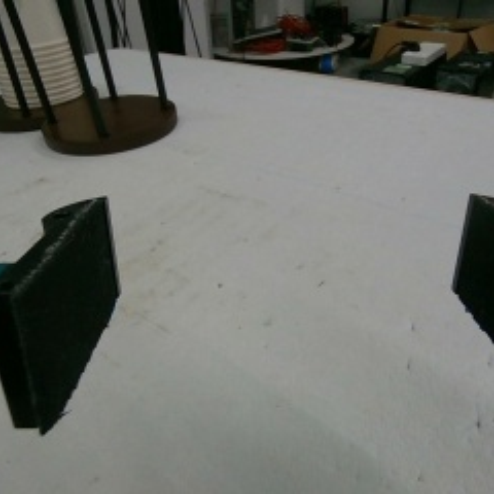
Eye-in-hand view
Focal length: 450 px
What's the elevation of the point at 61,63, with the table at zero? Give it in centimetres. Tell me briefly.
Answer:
It's 4.3 centimetres up.
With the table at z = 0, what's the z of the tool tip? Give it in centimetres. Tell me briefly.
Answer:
The tips are 5.8 centimetres up.
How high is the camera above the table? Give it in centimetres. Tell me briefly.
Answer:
It's 12.9 centimetres up.
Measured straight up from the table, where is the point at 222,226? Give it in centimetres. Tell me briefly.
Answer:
It's 0.0 centimetres up.
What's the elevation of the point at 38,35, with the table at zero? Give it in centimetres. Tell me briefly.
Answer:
It's 6.7 centimetres up.
